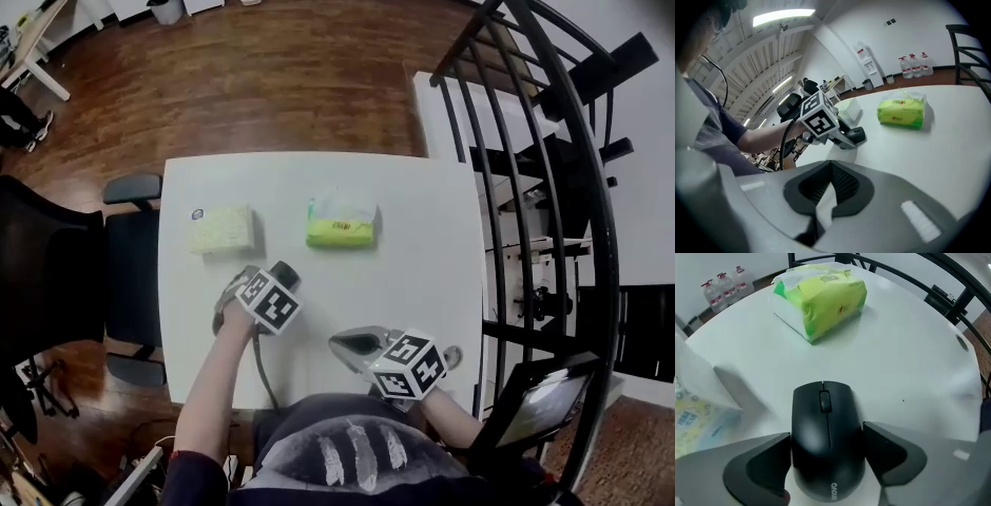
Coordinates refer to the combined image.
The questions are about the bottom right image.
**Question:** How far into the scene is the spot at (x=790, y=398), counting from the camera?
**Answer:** 11.6 centimeters

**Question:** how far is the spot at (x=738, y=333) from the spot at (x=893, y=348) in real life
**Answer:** 25.5 centimeters

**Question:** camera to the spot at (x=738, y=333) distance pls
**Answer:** 13.8 centimeters

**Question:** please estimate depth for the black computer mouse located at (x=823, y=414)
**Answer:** 10.1 centimeters

